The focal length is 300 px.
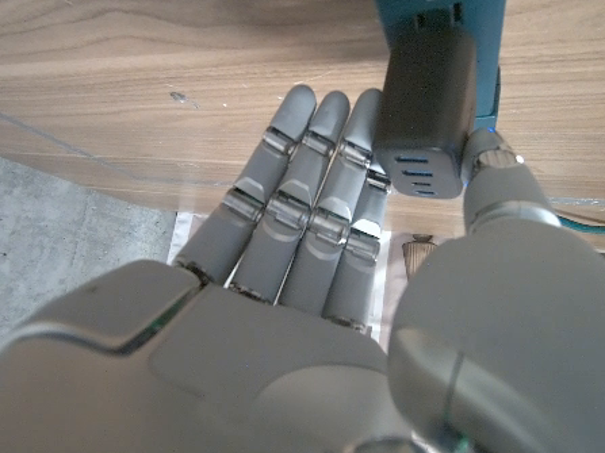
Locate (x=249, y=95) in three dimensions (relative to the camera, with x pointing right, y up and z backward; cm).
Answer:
(-4.1, 9.6, -24.5)

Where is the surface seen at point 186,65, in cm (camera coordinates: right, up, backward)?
(-8.2, 10.6, -22.2)

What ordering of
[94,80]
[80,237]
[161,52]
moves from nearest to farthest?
[161,52], [94,80], [80,237]

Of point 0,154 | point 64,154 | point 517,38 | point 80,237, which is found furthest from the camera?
point 80,237

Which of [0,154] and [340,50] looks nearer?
[340,50]

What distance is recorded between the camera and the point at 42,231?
2.036ft

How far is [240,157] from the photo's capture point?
378 mm

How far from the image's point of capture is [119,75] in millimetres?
248

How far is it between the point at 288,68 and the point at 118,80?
0.490ft

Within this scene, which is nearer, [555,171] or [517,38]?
[517,38]

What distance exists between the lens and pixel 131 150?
41.6cm

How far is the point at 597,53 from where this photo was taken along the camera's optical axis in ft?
0.497

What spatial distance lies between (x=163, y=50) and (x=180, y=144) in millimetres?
163

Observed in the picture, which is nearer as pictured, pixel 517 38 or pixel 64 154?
pixel 517 38

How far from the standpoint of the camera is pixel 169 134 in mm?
343

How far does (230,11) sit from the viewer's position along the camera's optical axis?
0.170 meters

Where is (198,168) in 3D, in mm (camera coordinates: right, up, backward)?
(-147, 76, -439)

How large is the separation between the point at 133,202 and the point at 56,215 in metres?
0.164

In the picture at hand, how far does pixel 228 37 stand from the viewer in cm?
18.8

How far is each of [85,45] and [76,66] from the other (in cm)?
3.9

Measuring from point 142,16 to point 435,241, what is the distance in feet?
1.962

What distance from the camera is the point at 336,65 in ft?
0.639

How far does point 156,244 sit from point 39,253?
0.284 metres
